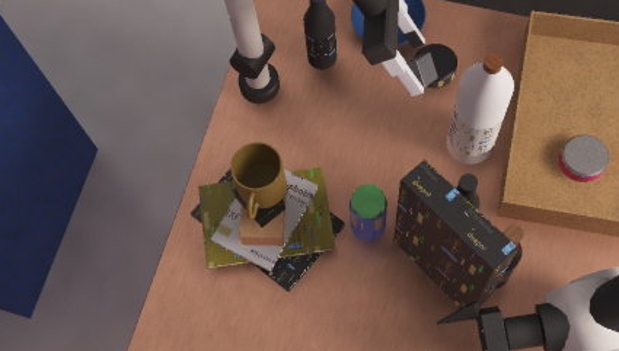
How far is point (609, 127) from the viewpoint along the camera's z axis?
63.88 inches

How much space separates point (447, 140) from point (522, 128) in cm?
14.8

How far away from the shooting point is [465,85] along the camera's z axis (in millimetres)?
1405

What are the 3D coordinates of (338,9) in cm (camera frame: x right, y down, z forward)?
(5.9, -34.6, 176.5)

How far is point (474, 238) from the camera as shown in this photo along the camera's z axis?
1.24 meters

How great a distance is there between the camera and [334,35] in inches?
64.14

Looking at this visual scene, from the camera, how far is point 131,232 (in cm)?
252.0

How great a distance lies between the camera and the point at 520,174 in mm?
1597

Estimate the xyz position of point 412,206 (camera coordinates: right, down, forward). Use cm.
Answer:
(16.3, 4.9, 132.2)

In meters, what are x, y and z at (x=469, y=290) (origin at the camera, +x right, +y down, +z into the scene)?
(0.266, 0.192, 1.385)

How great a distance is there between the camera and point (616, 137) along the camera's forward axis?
1614 millimetres

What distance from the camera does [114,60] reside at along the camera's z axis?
275.8cm

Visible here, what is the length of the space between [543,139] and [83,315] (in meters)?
1.47

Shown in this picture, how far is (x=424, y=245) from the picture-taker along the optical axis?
141.8cm
